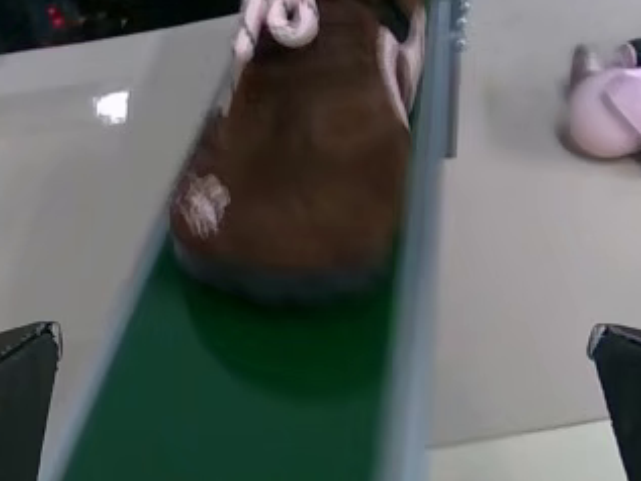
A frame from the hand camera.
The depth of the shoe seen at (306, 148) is 21 centimetres.
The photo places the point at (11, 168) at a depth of 42 centimetres.
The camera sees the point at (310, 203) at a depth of 21 centimetres.
